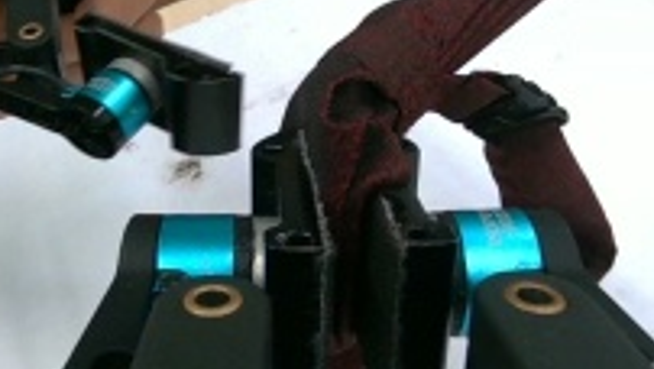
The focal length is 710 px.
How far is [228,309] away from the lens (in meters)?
0.069

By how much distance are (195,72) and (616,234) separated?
230 millimetres

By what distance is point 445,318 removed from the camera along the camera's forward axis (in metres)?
0.087

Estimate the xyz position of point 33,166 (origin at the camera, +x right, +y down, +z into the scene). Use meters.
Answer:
(-0.187, -0.011, 0.433)

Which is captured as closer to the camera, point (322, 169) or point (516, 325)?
point (516, 325)

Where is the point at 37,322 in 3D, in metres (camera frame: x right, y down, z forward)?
(-0.141, 0.067, 0.331)

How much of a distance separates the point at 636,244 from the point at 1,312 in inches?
11.65

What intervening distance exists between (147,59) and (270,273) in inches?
3.33

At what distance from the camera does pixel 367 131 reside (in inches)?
3.81

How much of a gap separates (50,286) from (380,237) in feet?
0.986

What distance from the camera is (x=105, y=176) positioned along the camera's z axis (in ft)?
1.348

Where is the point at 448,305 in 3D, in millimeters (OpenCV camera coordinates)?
(14, 15, 87)

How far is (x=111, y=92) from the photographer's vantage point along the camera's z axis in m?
0.146

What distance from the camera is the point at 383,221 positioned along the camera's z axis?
0.294 ft

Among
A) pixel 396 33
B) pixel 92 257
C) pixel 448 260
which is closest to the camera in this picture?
pixel 448 260

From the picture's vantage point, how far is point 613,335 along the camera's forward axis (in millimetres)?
68

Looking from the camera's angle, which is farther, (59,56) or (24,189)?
(24,189)

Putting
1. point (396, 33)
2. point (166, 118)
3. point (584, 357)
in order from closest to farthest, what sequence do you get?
point (584, 357) → point (396, 33) → point (166, 118)

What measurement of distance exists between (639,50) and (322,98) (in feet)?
1.203

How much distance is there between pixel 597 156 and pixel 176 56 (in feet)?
0.857

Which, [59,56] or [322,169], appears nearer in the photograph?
[322,169]

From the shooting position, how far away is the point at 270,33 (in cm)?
50.9

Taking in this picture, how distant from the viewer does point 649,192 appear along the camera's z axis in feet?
1.086
